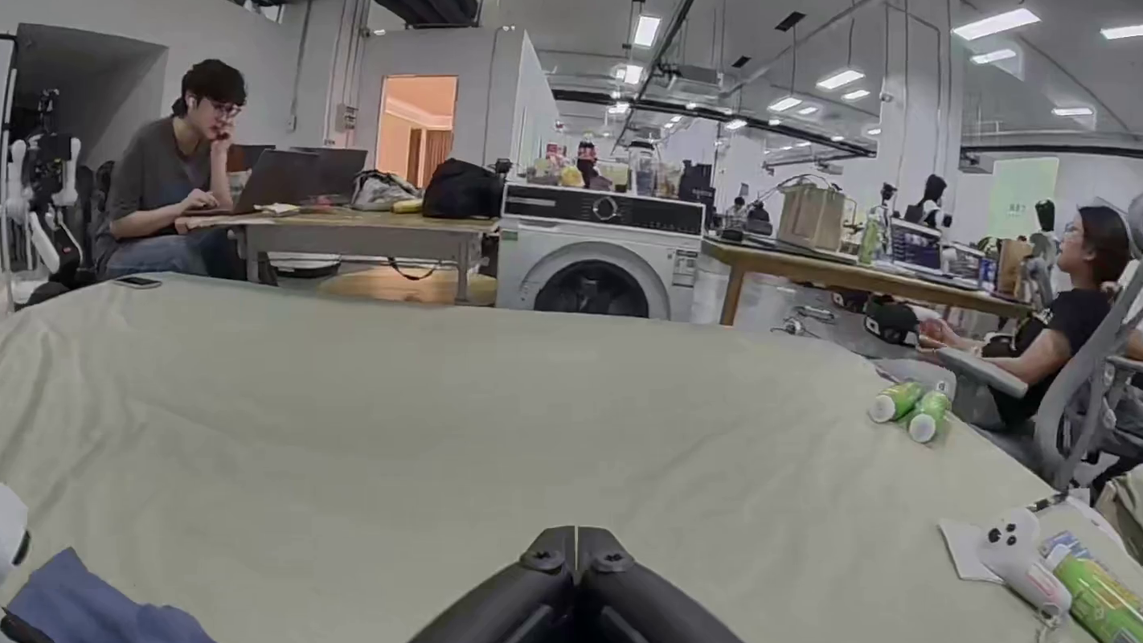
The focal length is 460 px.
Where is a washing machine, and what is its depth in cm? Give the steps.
Position in the image: (592, 252)
Endpoints: (500, 244), (697, 259)
Size in the image = √((697 − 500)² + (259 − 244)²) = 198 px
Actual size ≈ 57.9 cm
Distance = focal length × actual size / size in the image = 460 × 57.9 / 198 = 134.5 cm
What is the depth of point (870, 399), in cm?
66.1
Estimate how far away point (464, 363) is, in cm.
65.3
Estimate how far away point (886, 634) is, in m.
0.23
